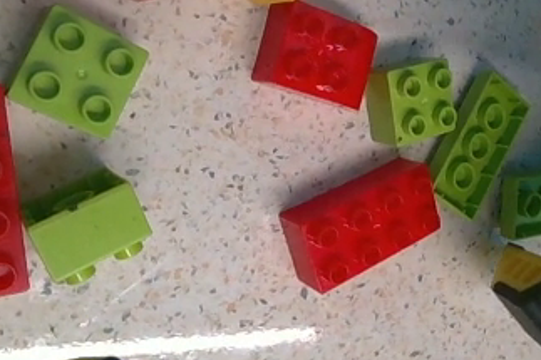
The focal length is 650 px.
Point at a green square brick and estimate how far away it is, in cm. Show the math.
Pixel: (79, 74)
Edges: (56, 118), (102, 27)
Apparent size = √((102 − 56)² + (118 − 27)²) = 102 px
Physical size ≈ 3.1 cm
Depth = focal length × physical size ÷ apparent size = 650 × 3.1 ÷ 102 = 19.8 cm
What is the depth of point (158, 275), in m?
0.24
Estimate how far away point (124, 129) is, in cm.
22.6
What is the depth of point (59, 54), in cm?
19.3
